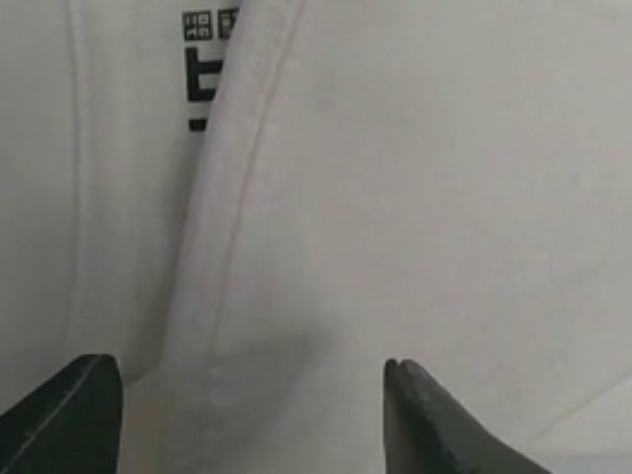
Straight-line distance, the surface at (398, 453) to the surface at (410, 283), in inches?
Answer: Roughly 2.3 inches.
the depth at the surface at (530, 357), in inches?
Answer: Roughly 7.8 inches from the viewpoint.
Is the surface at (578, 106) set back farther from the camera than the surface at (398, 453)?
Answer: yes
Using depth, how far is the surface at (578, 106) from the surface at (321, 381), in inches?
Answer: ~2.9 inches
Is the camera more than 8 inches away from the surface at (65, 156)?
Answer: no
